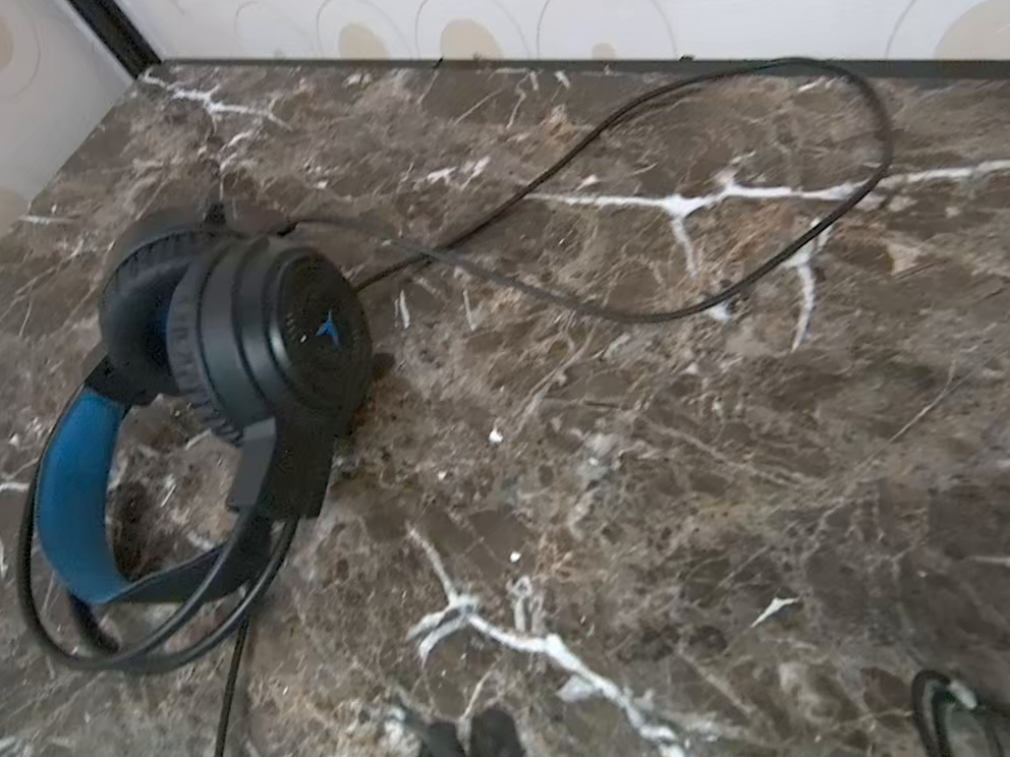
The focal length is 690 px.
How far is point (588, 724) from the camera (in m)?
0.251
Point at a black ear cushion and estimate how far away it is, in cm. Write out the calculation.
Location: (135, 298)
Edge pixels: (128, 383), (171, 229)
Apparent size = sqrt((171 - 128)**2 + (383 - 229)**2) = 160 px
True size ~ 8.7 cm
Depth = focal length * true size / apparent size = 690 * 8.7 / 160 = 37.5 cm
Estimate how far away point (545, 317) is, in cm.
35.4
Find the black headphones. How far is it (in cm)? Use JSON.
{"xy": [230, 314], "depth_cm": 29.5}
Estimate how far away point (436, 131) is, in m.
0.469
